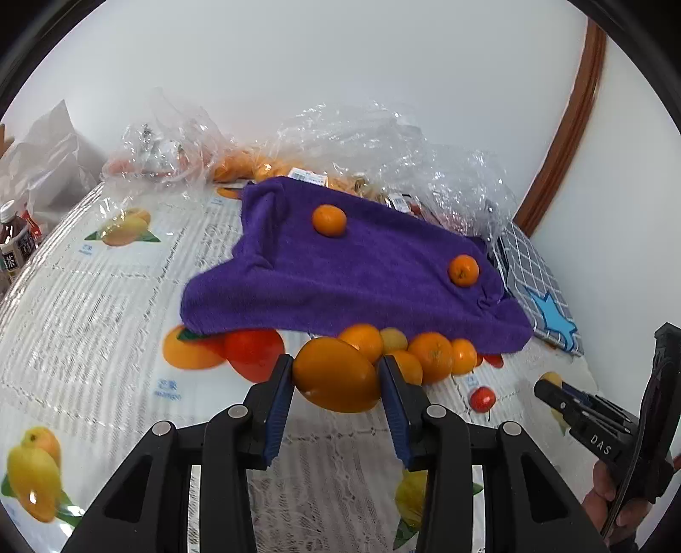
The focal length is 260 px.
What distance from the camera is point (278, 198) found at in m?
0.28

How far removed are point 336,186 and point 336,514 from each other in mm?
388

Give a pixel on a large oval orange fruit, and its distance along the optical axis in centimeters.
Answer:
(336, 374), 10.3 centimeters

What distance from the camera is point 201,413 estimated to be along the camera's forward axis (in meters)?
0.12

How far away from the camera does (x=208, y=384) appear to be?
0.445 feet

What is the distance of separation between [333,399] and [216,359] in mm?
87

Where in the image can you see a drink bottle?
[13, 243]

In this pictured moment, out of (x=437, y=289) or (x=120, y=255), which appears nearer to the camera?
(x=120, y=255)

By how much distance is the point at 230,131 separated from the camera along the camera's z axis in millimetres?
369

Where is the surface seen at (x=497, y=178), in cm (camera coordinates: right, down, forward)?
(28.4, -20.6, 36.5)

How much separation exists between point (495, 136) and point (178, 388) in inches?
28.71

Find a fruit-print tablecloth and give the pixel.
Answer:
[107,319]

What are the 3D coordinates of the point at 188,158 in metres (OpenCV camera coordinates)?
(-0.184, -0.170, 0.256)

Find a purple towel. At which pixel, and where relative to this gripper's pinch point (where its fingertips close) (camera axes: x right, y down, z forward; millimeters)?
[362,281], offset (26, -48, 127)

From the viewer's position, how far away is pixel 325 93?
1.192 feet

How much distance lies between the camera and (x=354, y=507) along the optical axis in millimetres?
109

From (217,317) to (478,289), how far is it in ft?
1.12

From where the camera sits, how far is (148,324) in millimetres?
145

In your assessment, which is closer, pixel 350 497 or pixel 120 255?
pixel 350 497

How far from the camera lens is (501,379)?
23.0 cm

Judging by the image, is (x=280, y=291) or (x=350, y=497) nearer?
(x=350, y=497)
